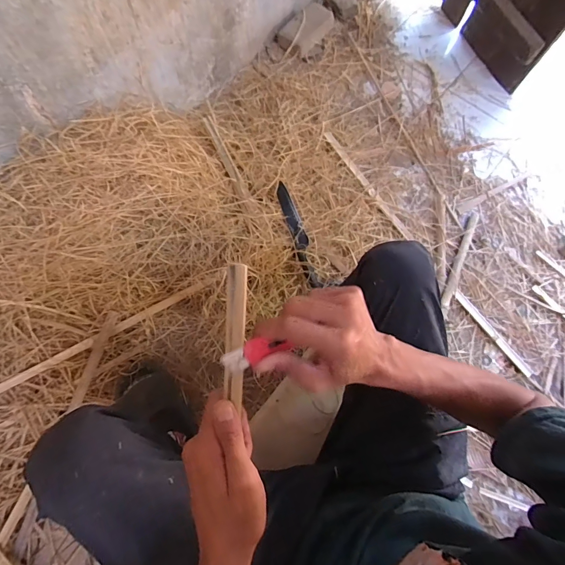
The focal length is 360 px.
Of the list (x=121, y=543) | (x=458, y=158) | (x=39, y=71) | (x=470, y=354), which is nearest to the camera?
(x=121, y=543)

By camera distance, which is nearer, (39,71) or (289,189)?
(39,71)

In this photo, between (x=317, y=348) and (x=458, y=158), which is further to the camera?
(x=458, y=158)

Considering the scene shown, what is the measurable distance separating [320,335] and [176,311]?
0.64 metres

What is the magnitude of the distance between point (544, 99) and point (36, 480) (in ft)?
5.38

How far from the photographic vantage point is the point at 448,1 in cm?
130.1

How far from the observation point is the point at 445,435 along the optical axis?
538 mm

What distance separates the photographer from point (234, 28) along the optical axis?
1087 millimetres

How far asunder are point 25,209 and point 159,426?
0.57m

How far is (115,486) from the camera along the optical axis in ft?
1.31

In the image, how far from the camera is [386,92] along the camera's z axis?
4.076 feet

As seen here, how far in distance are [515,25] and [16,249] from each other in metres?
1.56

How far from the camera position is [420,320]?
1.606ft

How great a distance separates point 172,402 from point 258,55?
1169 mm

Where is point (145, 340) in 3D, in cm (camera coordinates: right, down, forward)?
(-32.5, 13.6, 85.3)

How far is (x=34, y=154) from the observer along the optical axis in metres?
0.81

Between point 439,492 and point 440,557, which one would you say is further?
point 439,492

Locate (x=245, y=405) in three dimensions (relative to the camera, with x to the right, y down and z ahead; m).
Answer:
(-0.092, 0.305, 0.903)

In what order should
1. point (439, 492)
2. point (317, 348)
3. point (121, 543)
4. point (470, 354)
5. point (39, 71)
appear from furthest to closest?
point (470, 354), point (39, 71), point (439, 492), point (121, 543), point (317, 348)

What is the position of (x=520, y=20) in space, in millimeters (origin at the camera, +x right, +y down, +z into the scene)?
(741, -818, 1102)

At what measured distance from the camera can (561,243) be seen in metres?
1.06

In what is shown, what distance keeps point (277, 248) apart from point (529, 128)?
94.9 centimetres

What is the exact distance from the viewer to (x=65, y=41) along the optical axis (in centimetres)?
73.9
